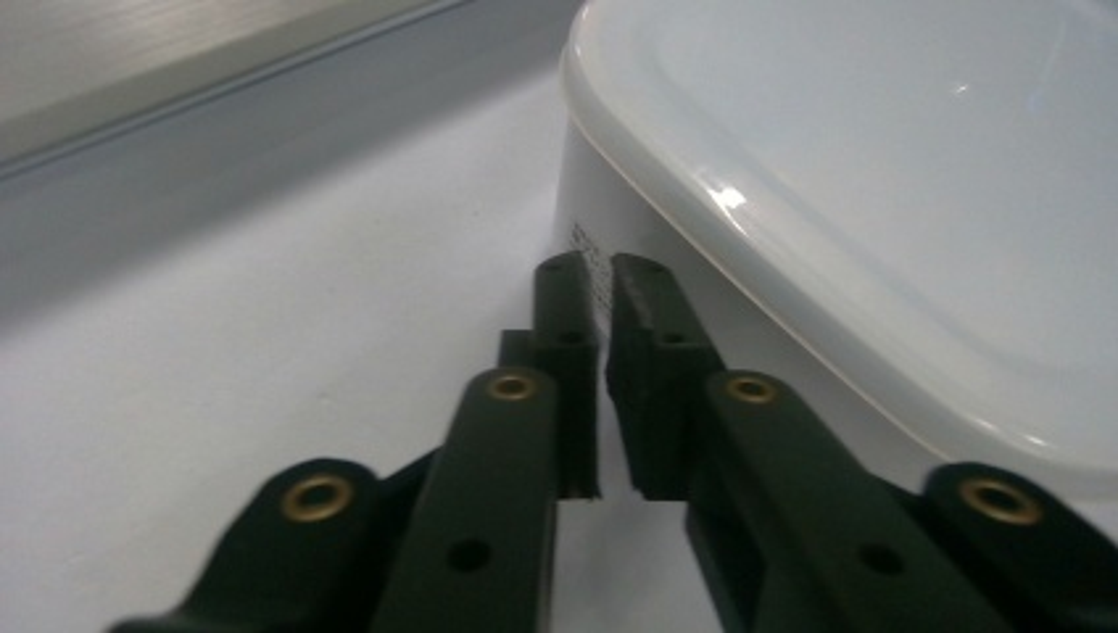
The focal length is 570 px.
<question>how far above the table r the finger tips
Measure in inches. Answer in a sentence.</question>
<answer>The tool tip's height over the table is 1.1 inches.</answer>
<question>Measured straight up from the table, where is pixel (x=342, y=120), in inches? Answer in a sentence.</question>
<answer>Relative to the table, the height of pixel (x=342, y=120) is 0.0 inches.</answer>
